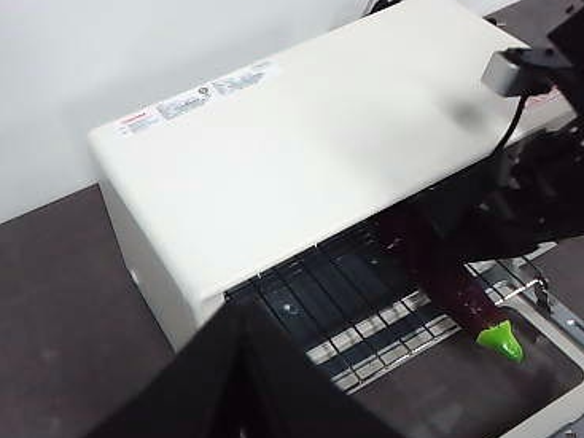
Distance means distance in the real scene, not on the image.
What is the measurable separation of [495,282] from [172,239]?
0.307 m

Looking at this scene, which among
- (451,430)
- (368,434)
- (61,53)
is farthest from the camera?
(61,53)

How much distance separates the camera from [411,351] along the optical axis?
563 millimetres

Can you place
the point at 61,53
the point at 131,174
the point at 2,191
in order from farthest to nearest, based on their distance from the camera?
the point at 2,191, the point at 61,53, the point at 131,174

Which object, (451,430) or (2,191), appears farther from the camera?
(2,191)

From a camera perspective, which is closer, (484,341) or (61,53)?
(484,341)

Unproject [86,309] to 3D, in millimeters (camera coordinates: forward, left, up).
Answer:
(717, 206, -91)

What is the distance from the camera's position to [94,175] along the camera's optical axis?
83.9 cm

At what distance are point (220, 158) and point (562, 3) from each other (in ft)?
2.261

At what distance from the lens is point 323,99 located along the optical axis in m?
0.586

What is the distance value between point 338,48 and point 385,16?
6.4 centimetres

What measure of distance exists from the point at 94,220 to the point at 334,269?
0.298 meters

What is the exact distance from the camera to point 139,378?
0.661m

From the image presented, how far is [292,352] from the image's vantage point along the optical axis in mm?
108

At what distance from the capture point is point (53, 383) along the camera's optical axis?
2.174ft

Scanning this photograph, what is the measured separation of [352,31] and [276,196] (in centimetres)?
21.6

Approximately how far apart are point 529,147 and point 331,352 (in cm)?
23.2

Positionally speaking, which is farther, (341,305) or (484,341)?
(341,305)

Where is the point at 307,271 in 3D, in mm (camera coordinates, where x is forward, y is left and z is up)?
(668, -14, -48)

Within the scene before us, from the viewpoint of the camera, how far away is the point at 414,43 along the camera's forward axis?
630mm

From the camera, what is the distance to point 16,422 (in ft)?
2.087

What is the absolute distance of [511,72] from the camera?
1.549ft

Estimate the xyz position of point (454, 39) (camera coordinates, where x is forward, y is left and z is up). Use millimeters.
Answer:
(630, -140, 156)
